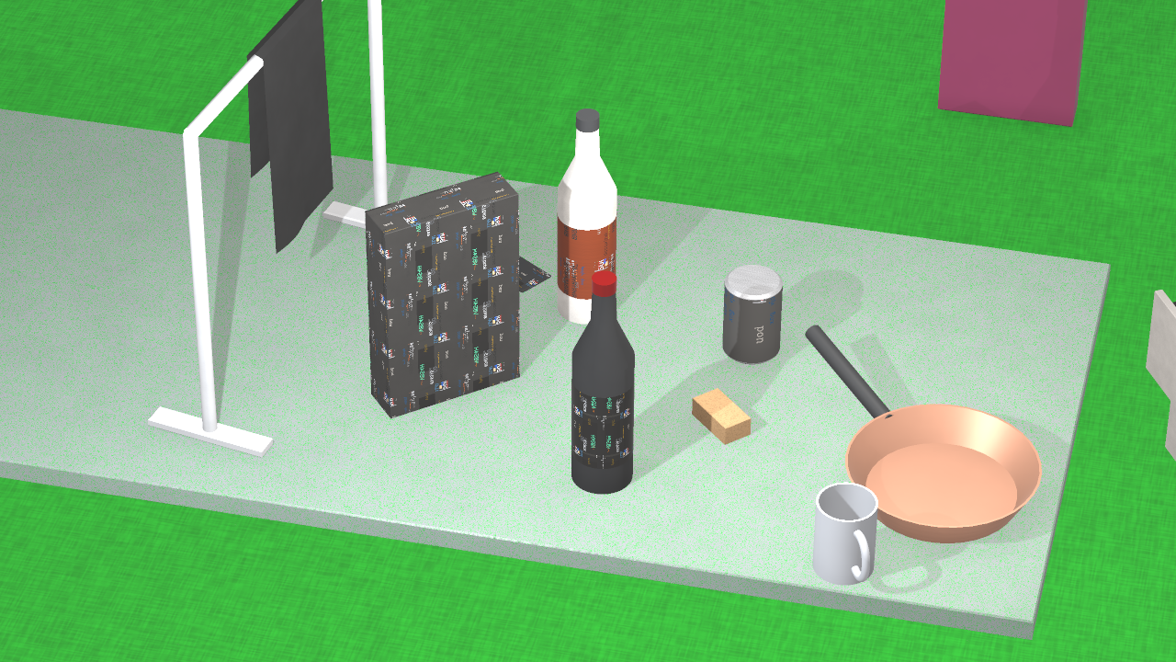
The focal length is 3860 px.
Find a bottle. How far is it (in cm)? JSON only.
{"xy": [603, 396], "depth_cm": 464.0}
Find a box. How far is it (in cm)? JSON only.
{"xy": [443, 293], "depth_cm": 477.4}
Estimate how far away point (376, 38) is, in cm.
498.7
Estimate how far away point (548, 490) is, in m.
4.736
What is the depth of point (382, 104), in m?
5.053
